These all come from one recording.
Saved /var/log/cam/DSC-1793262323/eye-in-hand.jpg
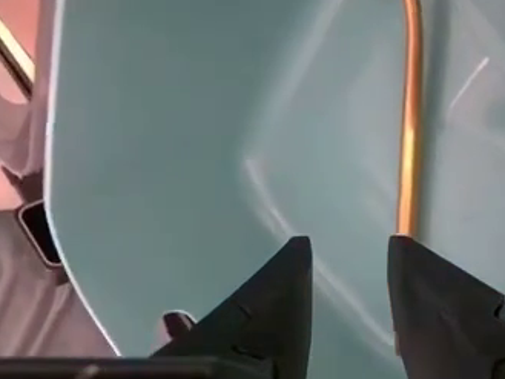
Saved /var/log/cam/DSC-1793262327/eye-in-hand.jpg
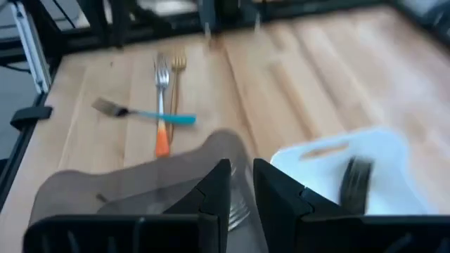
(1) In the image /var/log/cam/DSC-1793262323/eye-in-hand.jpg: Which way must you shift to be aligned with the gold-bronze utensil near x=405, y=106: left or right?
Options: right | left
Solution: right
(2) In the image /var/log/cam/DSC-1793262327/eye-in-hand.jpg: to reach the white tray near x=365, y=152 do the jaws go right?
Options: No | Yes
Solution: Yes
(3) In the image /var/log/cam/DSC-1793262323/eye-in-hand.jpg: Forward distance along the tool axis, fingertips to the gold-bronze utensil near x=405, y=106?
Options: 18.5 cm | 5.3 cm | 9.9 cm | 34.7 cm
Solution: 5.3 cm
